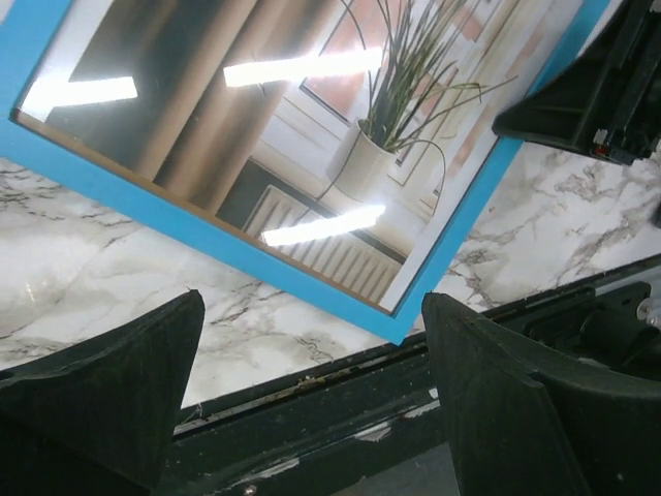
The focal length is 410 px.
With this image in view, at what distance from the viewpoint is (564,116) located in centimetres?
29.6

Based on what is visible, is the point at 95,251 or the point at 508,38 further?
the point at 508,38

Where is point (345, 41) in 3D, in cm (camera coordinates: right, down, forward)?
(0.9, -15.1, 28.8)

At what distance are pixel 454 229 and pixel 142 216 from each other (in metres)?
0.253

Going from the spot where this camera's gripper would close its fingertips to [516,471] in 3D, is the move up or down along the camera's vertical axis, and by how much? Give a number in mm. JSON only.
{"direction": "down", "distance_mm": 24}

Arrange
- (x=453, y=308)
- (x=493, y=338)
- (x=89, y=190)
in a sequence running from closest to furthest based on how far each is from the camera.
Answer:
(x=493, y=338), (x=453, y=308), (x=89, y=190)

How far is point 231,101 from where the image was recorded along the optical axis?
10.72 inches

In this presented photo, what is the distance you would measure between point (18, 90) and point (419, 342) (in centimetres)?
36.1

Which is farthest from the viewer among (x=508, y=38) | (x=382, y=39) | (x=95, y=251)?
(x=508, y=38)

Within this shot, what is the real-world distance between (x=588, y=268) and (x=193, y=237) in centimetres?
42.9

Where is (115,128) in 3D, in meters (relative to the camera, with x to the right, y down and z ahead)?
(-0.136, -0.078, 0.251)

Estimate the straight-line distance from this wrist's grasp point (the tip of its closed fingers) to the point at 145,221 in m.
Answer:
0.168

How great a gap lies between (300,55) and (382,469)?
15.68 inches

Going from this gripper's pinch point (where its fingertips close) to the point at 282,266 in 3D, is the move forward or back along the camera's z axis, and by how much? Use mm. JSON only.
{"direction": "forward", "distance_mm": 165}

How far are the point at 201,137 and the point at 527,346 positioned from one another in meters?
0.244

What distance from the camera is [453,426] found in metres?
0.118

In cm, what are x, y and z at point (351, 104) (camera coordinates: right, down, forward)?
(1.4, -11.1, 30.3)

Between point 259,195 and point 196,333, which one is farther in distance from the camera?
point 259,195

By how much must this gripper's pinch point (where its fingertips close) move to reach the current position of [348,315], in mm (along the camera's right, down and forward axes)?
(19, 34, 192)

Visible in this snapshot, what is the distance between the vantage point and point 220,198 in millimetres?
284

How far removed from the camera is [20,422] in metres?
0.062

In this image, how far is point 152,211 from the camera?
26.4cm

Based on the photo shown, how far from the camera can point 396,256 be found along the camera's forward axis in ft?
1.163

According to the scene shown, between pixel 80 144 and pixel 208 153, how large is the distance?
76 mm

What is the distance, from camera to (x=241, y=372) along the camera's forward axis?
13.10 inches

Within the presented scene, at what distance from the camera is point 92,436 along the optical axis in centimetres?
8.0

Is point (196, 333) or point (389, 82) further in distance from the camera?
point (389, 82)
